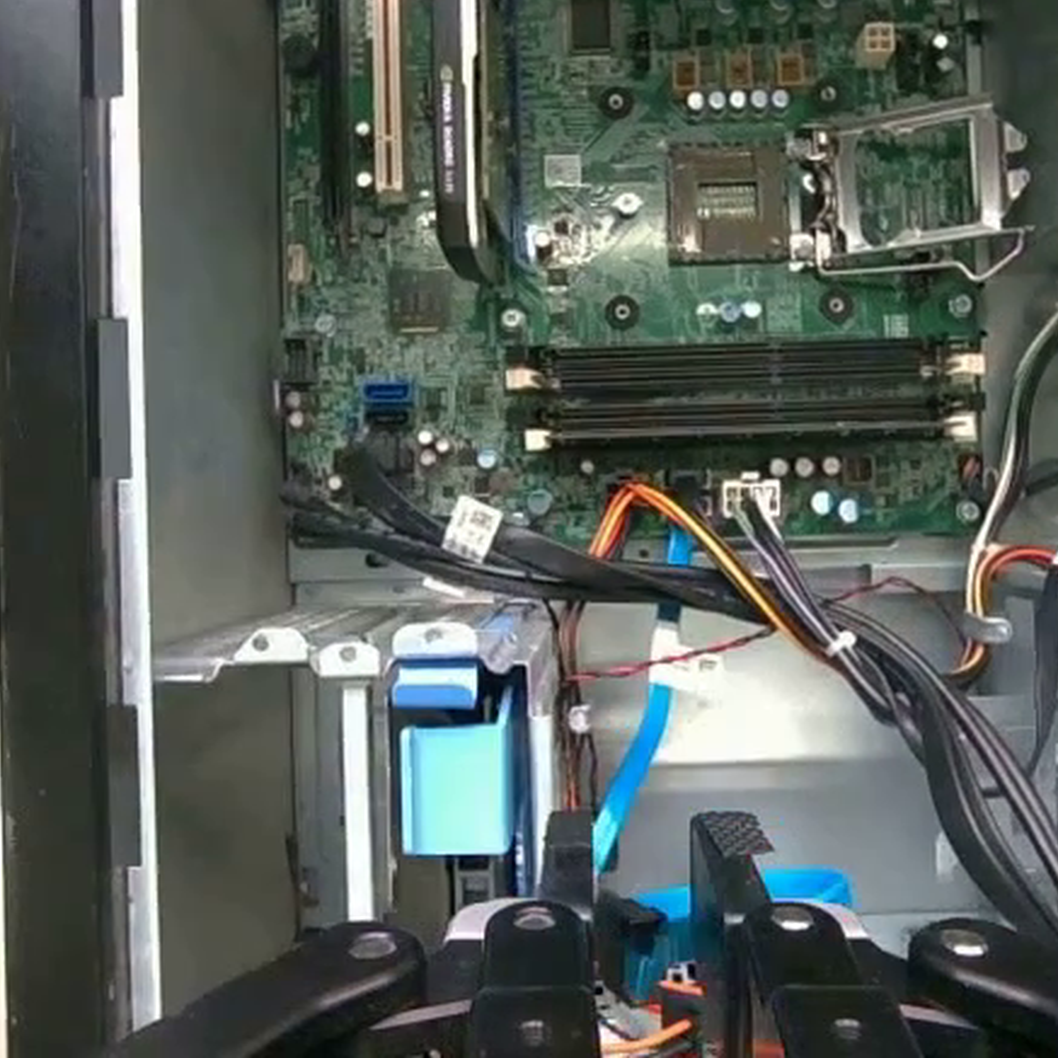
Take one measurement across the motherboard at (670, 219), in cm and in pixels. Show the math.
Actual size: about 24.6 cm
Edges: (286, 219), (1001, 219)
Size in pixels = 1001 - 286 = 715 px
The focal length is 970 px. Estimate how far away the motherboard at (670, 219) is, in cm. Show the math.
Distance from the camera = focal length * actual size / size in pixels = 970 * 24.6 / 715 = 33.4 cm
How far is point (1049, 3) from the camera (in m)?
0.293
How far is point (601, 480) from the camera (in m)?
0.336
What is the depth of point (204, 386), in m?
0.271
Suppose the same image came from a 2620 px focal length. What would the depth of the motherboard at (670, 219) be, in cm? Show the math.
Distance from the camera = focal length * actual size / size in pixels = 2620 * 24.6 / 715 = 90.1 cm
